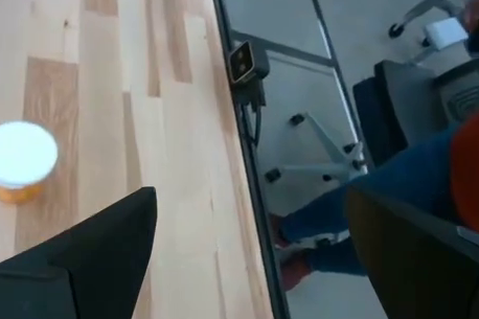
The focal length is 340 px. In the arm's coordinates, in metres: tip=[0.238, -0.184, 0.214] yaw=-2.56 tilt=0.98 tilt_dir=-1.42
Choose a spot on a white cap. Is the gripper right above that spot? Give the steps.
White cap: at (18, 147)
Going straight down, the gripper lands at: (87, 278)
Offset right in the image: about -0.073 m
Offset up in the image: about 0.071 m
Image right, in the arm's axes = (cos(yaw), sin(yaw)) = (cos(-2.56), sin(-2.56)) = (-0.836, -0.549)
Image up, in the arm's axes = (-sin(yaw), cos(yaw)) = (0.549, -0.836)
Move = offset right * image right + offset up * image up = -0.073 * (-0.836, -0.549) + 0.071 * (0.549, -0.836) = (0.100, -0.019) m
New position = tip + move = (0.238, -0.184) + (0.100, -0.019) = (0.338, -0.203) m
Distance to move = sqrt(0.100^2 + (-0.019)^2) = 0.102 m
Lined up (within 0.02 m)? 0.102 >= 0.02, so no
